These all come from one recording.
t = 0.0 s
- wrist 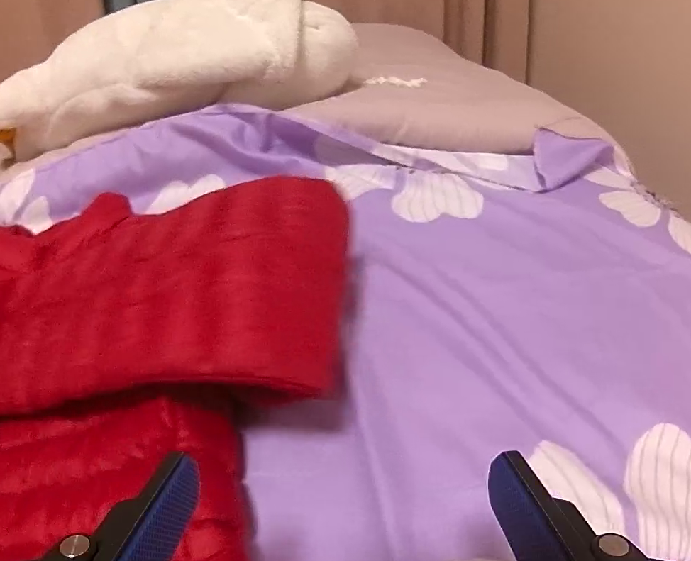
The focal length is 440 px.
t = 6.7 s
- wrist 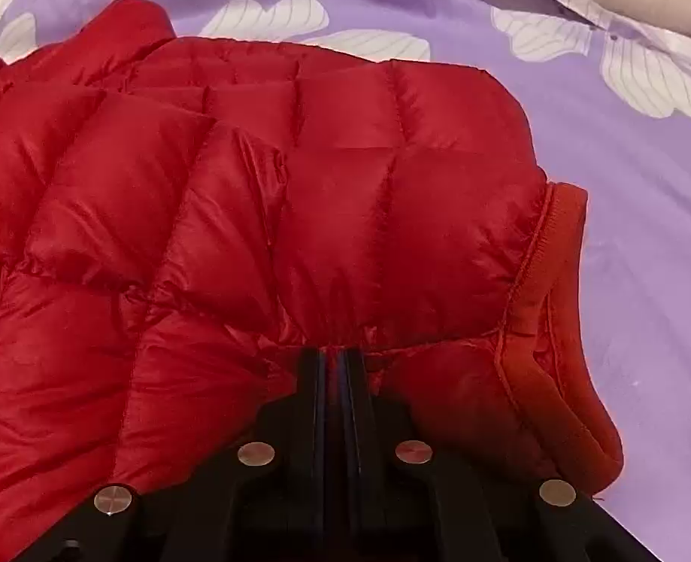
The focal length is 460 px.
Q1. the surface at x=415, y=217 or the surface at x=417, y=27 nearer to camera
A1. surface at x=415, y=217

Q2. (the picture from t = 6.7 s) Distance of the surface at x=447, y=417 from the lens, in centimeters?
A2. 10

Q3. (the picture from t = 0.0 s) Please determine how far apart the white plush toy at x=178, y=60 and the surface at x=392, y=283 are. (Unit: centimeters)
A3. 40

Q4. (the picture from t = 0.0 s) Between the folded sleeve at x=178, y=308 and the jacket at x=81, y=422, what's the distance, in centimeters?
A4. 8

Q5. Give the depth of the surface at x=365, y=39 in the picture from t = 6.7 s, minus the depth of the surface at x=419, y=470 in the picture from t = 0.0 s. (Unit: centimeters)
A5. 6

